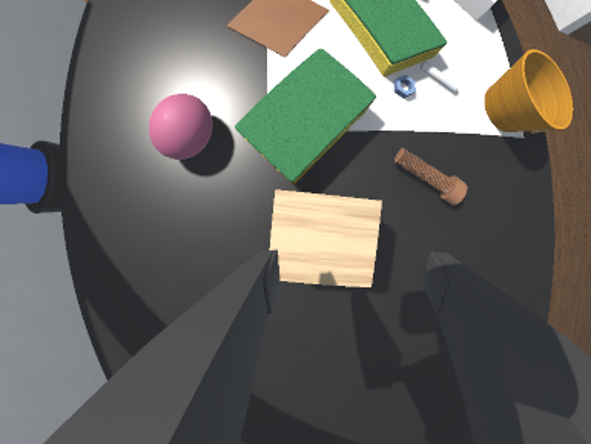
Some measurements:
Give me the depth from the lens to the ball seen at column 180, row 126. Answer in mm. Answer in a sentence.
From where the picture was taken, the ball seen at column 180, row 126 is about 183 millimeters away.
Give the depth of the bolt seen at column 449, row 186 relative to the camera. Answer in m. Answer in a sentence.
The estimated depth of the bolt seen at column 449, row 186 from the camera is 0.215 meters.
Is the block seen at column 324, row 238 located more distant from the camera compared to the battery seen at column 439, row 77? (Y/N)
N
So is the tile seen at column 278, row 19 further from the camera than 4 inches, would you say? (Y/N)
Y
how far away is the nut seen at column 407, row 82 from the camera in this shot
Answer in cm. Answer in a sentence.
The z-distance from the camera to the nut seen at column 407, row 82 is 21.9 centimeters.
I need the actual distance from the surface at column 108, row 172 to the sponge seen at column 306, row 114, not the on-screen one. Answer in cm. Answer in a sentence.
Measured in 3D, the distance from the surface at column 108, row 172 to the sponge seen at column 306, row 114 is 21.9 centimeters.
